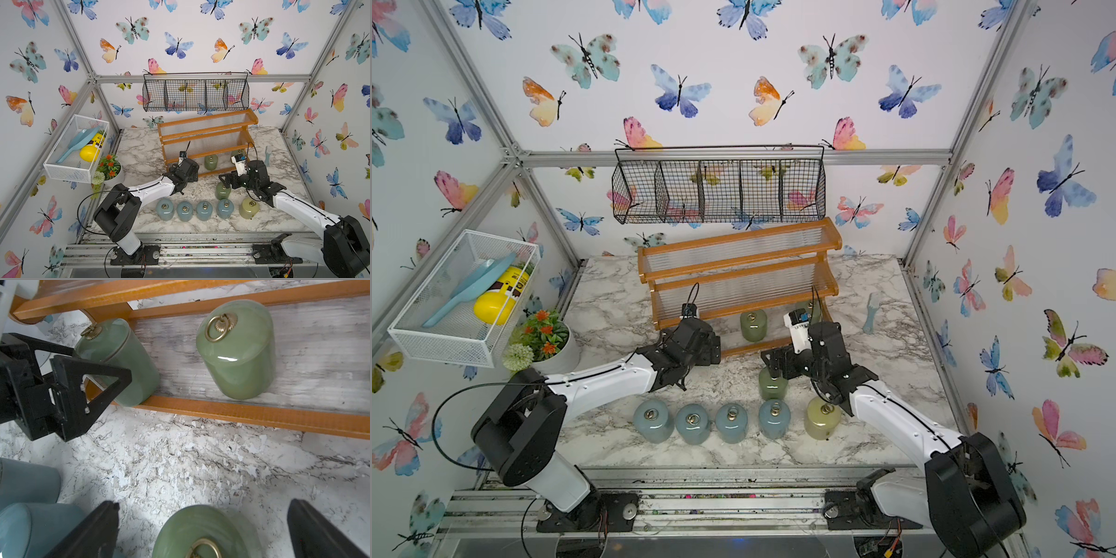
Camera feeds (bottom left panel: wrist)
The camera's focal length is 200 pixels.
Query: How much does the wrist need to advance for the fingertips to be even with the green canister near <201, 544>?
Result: About 0.8 cm along the axis.
